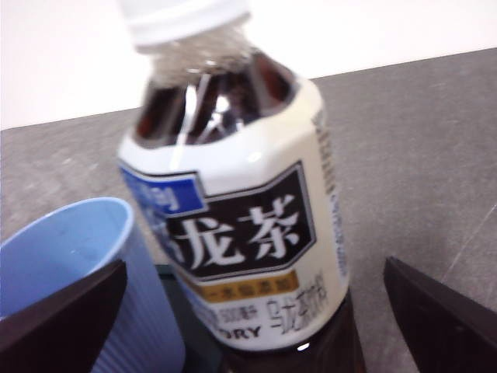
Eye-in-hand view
**Question:** What two moves in the plane at right angles to the fingers would put the TCP in line with the bottle at (240, 210)?
1) 5 millimeters left / 35 millimeters up
2) 5 millimeters left / 35 millimeters down
**Answer:** 1

